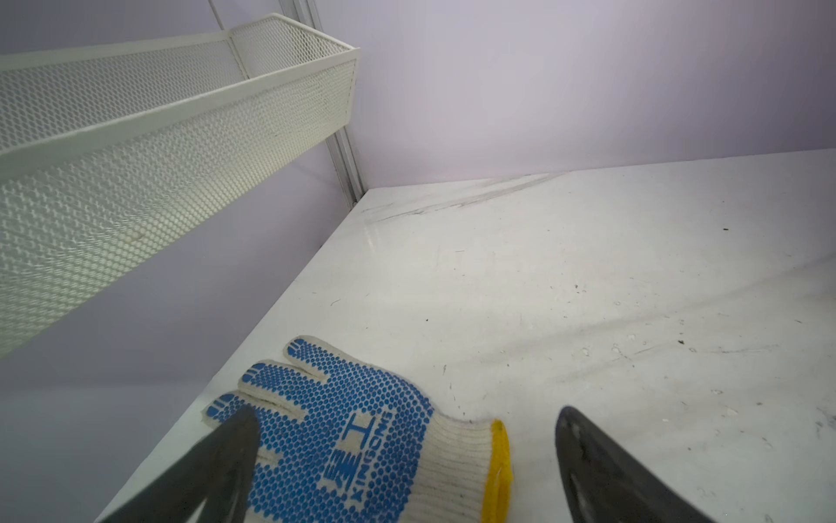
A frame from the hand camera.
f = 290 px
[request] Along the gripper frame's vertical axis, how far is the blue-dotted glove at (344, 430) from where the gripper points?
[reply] down: 3.6 inches
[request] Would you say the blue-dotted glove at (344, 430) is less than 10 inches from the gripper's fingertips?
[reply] yes
